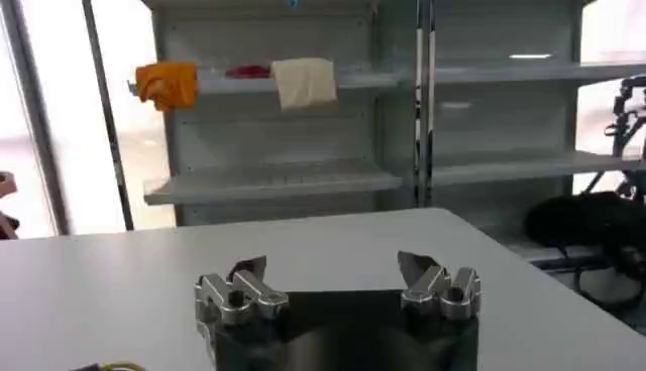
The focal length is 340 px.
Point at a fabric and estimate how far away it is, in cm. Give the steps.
Pixel: (167, 79)
Opposite edges: (136, 86), (197, 86)
Apparent size = 197 - 136 = 61 px
Actual size ≈ 19.1 cm
Depth = focal length · actual size / apparent size = 340 · 19.1 / 61 = 106.5 cm
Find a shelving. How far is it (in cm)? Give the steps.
Pixel: (212, 184)
Opposite edges: (152, 188), (388, 174)
Apparent size = √((388 - 152)² + (188 - 174)²) = 236 px
Actual size ≈ 87.2 cm
Depth = focal length · actual size / apparent size = 340 · 87.2 / 236 = 125.6 cm
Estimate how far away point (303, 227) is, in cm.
60.3
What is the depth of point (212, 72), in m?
1.406
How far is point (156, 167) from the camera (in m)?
1.684
